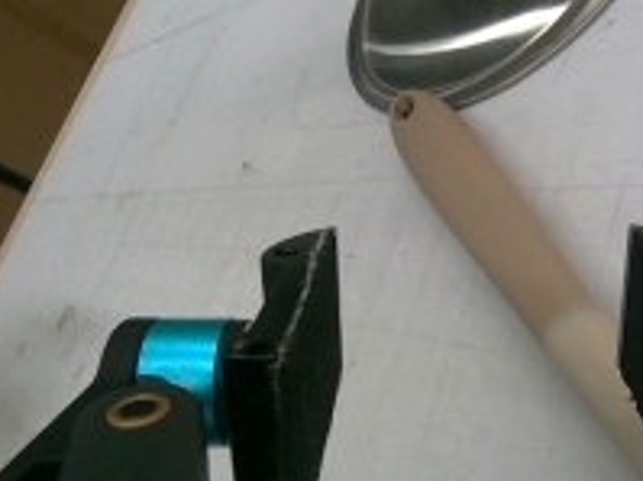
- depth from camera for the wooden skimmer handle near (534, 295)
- 0.169 metres.
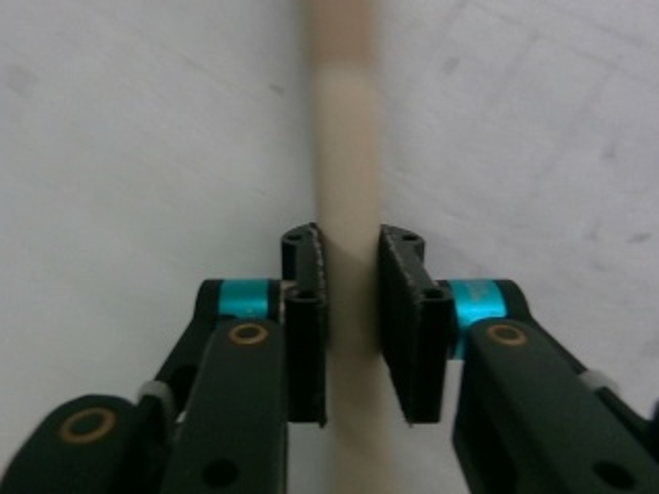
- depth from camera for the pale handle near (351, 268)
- 0.093 metres.
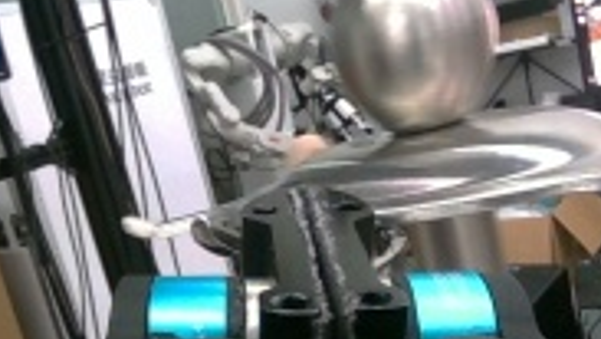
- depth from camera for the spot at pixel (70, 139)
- 1.354 metres.
